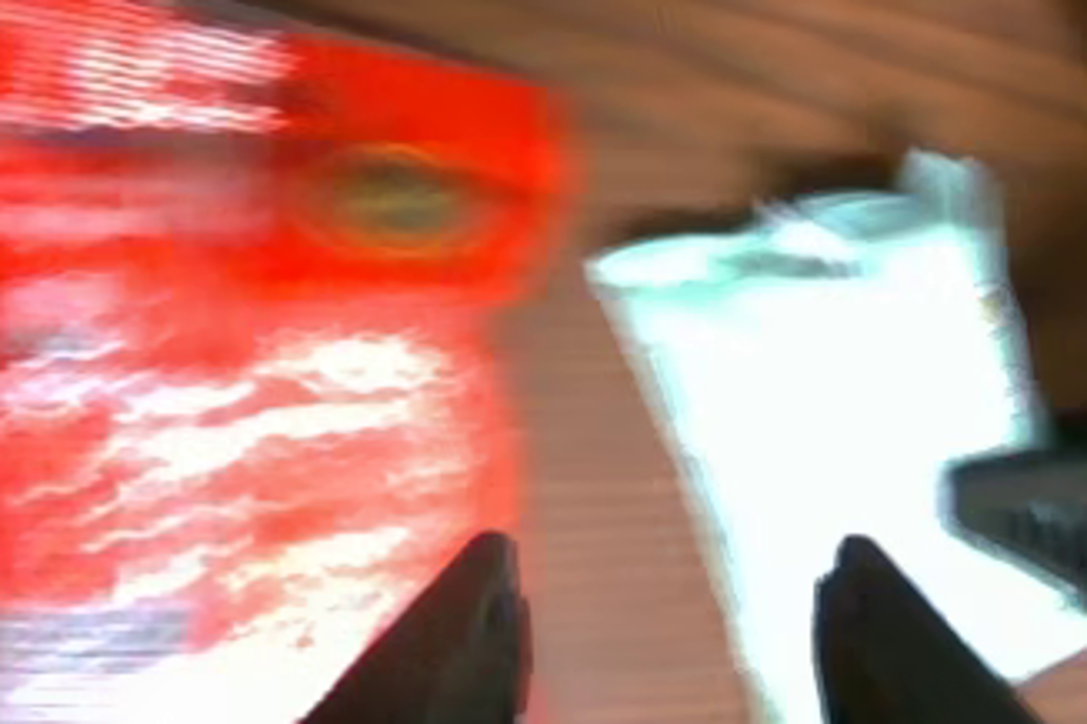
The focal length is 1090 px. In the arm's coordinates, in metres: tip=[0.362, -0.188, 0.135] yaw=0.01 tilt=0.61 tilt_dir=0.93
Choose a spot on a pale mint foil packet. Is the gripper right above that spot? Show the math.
Pale mint foil packet: at (821, 328)
Going straight down, the gripper lands at: (423, 406)
Error right in the picture: about 0.102 m
Error up in the picture: about 0.009 m
Picture right, in the arm's axes = (cos(yaw), sin(yaw)) = (cos(0.01), sin(0.01)) = (1.000, 0.010)
Picture up, in the arm's axes = (-sin(yaw), cos(yaw)) = (-0.010, 1.000)
Move = error right * picture right + error up * picture up = 0.102 * (1.000, 0.010) + 0.009 * (-0.010, 1.000) = (0.102, 0.010) m
Goal = tip + move = (0.362, -0.188) + (0.102, 0.010) = (0.464, -0.178) m
Length of the move = sqrt(0.102^2 + 0.010^2) = 0.102 m
Lined up (within 0.02 m)? 0.102 >= 0.02, so no
